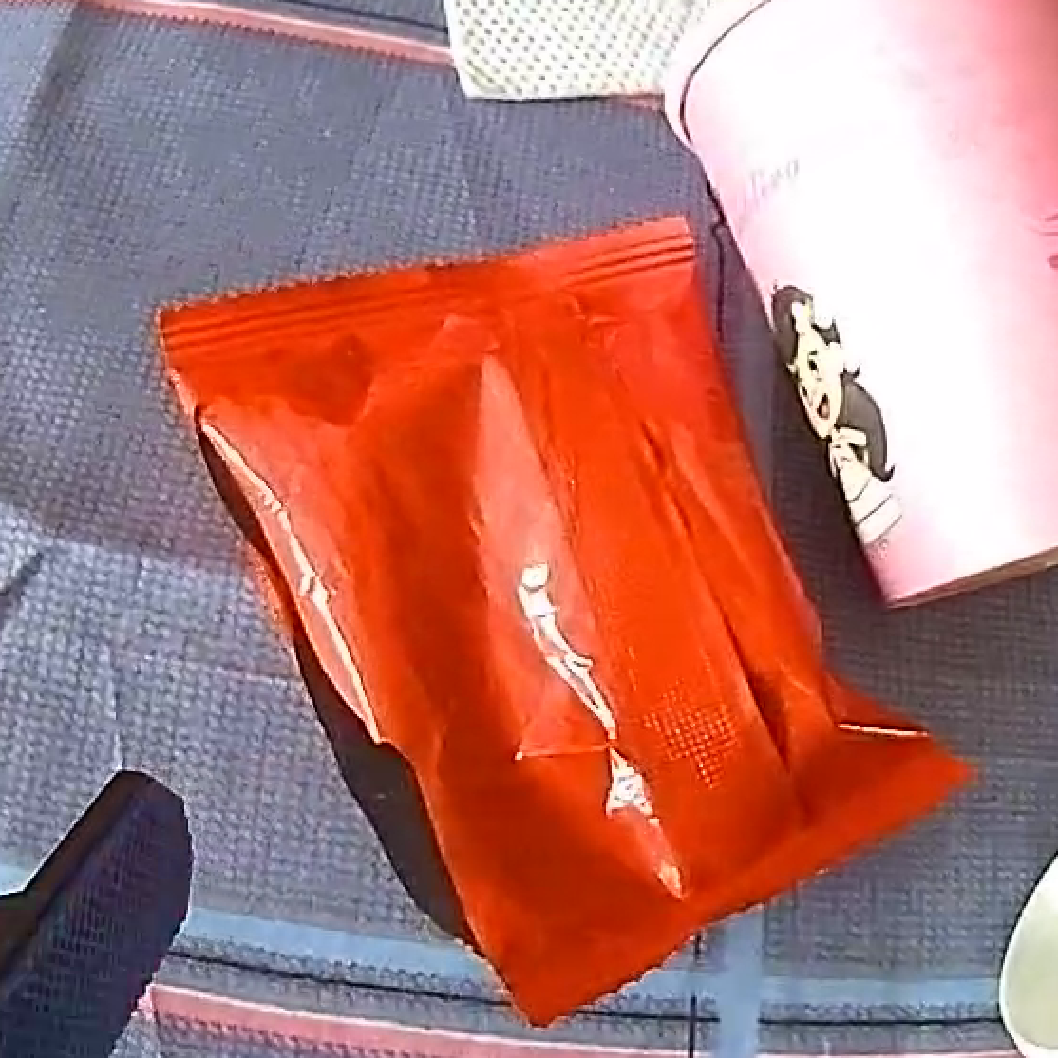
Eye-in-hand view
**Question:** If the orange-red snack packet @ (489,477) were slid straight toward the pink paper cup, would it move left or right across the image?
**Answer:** right

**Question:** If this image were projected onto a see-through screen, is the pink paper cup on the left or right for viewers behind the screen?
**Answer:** left

